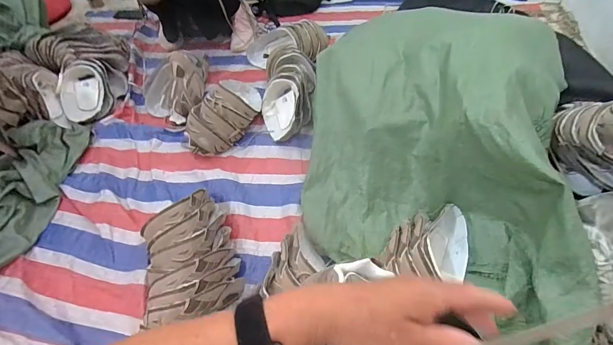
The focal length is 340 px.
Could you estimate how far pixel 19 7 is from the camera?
1.425 m

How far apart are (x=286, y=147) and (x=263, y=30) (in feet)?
2.466

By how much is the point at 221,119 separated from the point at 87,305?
2.079ft

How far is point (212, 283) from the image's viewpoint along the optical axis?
0.767 metres

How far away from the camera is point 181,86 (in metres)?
1.183

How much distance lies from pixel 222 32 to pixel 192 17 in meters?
0.131

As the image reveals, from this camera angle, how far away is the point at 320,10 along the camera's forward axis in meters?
1.698

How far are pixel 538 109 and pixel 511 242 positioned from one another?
12.30 inches

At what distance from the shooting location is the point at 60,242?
3.306 feet

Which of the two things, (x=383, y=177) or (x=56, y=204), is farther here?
(x=56, y=204)

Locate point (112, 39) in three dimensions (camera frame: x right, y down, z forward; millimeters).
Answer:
(-871, -600, 1540)

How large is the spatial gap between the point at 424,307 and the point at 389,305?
27 millimetres

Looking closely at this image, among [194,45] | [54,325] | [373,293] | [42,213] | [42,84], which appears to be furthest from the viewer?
[194,45]

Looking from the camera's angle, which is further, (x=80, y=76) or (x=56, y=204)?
(x=80, y=76)

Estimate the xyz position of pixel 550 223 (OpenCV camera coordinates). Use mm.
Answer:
(489, 102, 687)

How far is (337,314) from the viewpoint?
0.234 m

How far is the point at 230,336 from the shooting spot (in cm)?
22.9

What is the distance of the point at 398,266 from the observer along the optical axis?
740mm

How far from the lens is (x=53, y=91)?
128.4 centimetres

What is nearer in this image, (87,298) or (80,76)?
(87,298)

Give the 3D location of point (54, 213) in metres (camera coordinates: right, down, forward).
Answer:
(-0.779, 0.128, 1.059)

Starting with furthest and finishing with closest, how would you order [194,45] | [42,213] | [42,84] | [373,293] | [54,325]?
1. [194,45]
2. [42,84]
3. [42,213]
4. [54,325]
5. [373,293]

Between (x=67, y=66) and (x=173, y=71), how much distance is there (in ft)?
1.543
